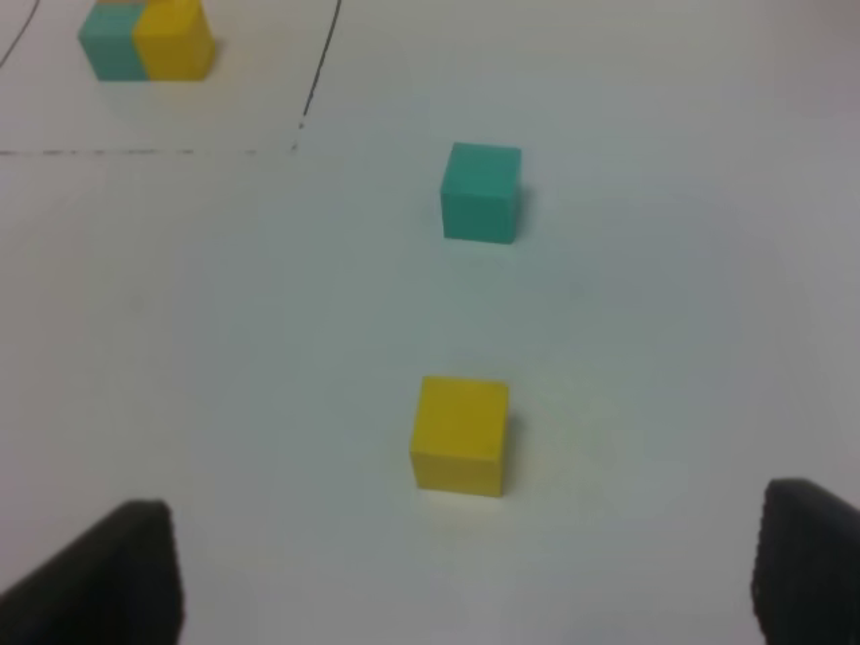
Does the extended centerline of the gripper come within 0.5 inches of the matte teal-green cube located at [481, 175]? Reply YES or NO. Answer: NO
How far in front of the end effector tip, along its axis, is the matte teal-green cube located at [481, 175]? Answer: 12 inches
how far do I still have to push forward to be even with the yellow cube located at [458, 437] Answer: 7 inches
Sighting down the gripper, is the yellow cube located at [458, 437] within 1 inch of that line? Reply YES or NO. Answer: NO
